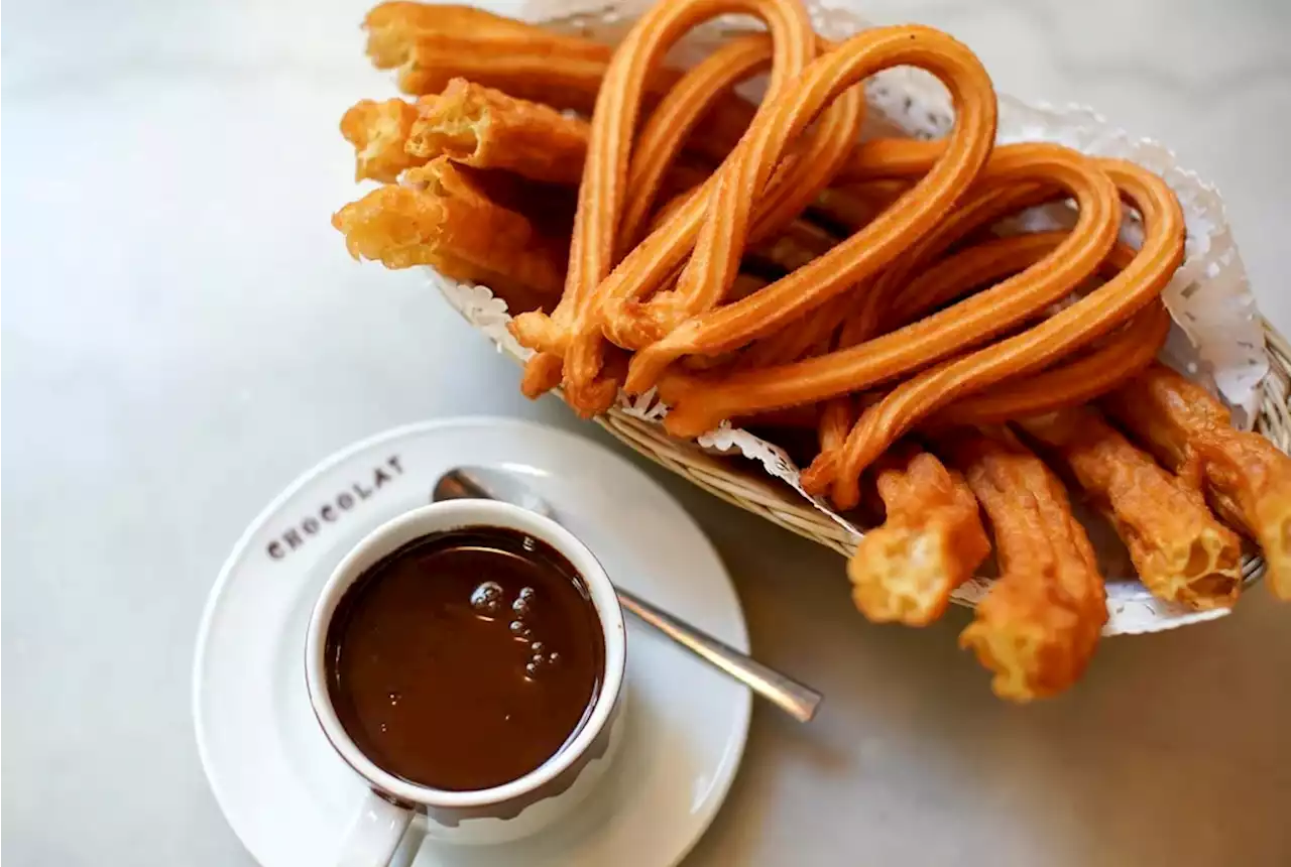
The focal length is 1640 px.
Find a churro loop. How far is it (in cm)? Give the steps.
Pixel: (921, 335)
Endpoints: (669, 431), (1119, 203)
Apparent size = √((1119 − 669)² + (431 − 203)²) = 504 px
Actual size ≈ 13.0 cm
Depth = focal length × actual size ÷ apparent size = 1640 × 13.0 ÷ 504 = 42.3 cm
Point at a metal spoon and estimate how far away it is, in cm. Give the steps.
Pixel: (636, 607)
Endpoints: (451, 471), (815, 715)
Apparent size = √((815 − 451)² + (715 − 471)²) = 438 px
Actual size ≈ 11.8 cm
Depth = focal length × actual size ÷ apparent size = 1640 × 11.8 ÷ 438 = 44.2 cm
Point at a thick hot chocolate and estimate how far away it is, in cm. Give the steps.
Pixel: (465, 658)
Endpoints: (336, 710), (591, 607)
Apparent size = √((591 − 336)² + (710 − 607)²) = 275 px
Actual size ≈ 6.8 cm
Depth = focal length × actual size ÷ apparent size = 1640 × 6.8 ÷ 275 = 40.6 cm
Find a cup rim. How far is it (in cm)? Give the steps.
Pixel: (447, 522)
Endpoints: (310, 704), (612, 587)
Apparent size = √((612 − 310)² + (704 − 587)²) = 324 px
Actual size ≈ 7.9 cm
Depth = focal length × actual size ÷ apparent size = 1640 × 7.9 ÷ 324 = 40.0 cm
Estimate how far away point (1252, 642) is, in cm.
47.4
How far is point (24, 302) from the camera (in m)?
0.51
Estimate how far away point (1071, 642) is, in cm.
37.3
